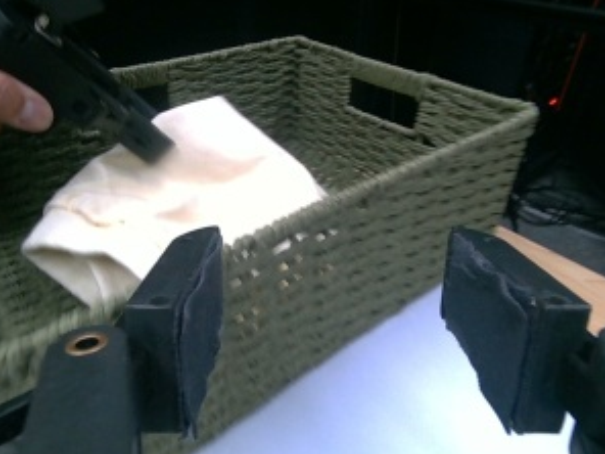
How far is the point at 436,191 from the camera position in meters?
0.259

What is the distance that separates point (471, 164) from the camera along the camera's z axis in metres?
0.272

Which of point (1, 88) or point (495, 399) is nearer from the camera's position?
point (495, 399)

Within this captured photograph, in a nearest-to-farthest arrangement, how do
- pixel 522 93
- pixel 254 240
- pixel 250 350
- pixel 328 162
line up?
1. pixel 254 240
2. pixel 250 350
3. pixel 328 162
4. pixel 522 93

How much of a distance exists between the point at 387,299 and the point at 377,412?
6.9 centimetres

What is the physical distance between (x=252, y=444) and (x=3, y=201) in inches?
10.77

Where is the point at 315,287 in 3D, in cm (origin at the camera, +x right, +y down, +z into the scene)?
(0.7, 3.1, 22.6)

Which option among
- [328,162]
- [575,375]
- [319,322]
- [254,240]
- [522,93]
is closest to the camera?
[575,375]

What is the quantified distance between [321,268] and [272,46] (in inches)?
11.60

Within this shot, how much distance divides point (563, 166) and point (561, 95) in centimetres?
27.5

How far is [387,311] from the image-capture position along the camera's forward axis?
0.293m

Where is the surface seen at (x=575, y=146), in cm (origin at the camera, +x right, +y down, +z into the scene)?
(100.2, -29.6, 164.0)

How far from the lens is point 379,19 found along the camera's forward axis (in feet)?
3.822

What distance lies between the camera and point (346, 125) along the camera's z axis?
1.447ft

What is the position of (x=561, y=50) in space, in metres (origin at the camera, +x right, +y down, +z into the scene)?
(0.915, -0.626, 1.581)

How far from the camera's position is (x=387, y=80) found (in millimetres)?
382

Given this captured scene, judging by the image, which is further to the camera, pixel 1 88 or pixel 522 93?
pixel 522 93

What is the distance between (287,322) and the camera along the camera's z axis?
221 mm

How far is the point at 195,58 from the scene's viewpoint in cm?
39.3

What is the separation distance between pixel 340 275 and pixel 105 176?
0.177 meters

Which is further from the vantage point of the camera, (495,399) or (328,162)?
(328,162)

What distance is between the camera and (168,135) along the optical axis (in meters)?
0.316

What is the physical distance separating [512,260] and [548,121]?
1858 millimetres
